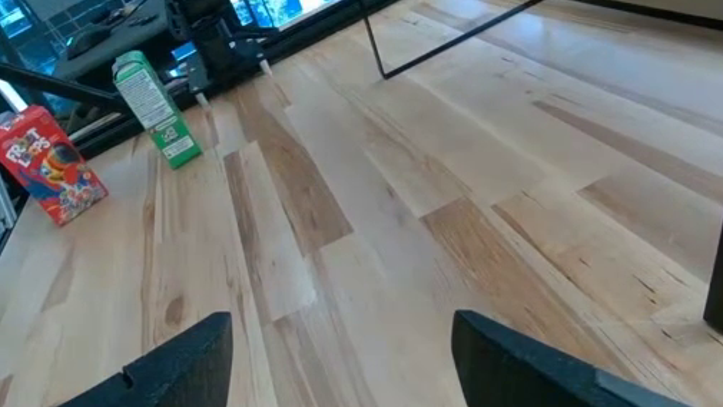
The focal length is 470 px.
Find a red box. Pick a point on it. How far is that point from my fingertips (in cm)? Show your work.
Where the fingertips would meet: pixel (348, 328), depth ≈ 10.9 cm
Red box: pixel (32, 148), depth ≈ 52.8 cm
Forward = object depth - fingertip depth = 52.8 - 10.9 = 41.9 cm
Right of the fingertips ≈ -32.2 cm
Down from the fingertips ≈ -13.4 cm
Straight-line distance = √(forward² + right² + down²) = √(41.9² + (-32.2)² + (-13.4)²) = 54.5 cm
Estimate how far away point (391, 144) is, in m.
0.420
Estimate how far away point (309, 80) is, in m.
0.608
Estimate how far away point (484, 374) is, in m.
0.089
